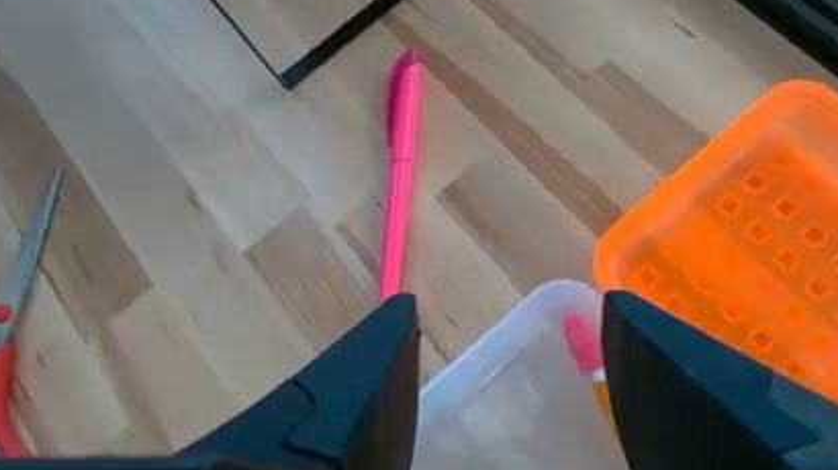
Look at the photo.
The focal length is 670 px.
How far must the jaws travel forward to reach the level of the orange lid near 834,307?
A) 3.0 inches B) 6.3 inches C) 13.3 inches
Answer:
B
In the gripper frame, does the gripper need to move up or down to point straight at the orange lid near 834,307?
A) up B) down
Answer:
B
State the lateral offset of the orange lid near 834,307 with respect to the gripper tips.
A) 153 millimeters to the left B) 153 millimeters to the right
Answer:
B
